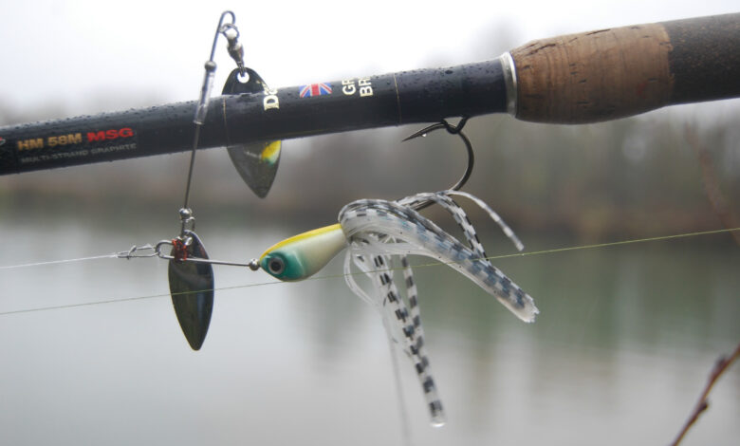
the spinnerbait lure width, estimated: 0.06 metres
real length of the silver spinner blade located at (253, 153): 0.03 metres
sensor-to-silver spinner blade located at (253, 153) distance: 0.19 metres
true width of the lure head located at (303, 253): 0.01 metres
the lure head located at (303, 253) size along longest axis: 0.02 metres
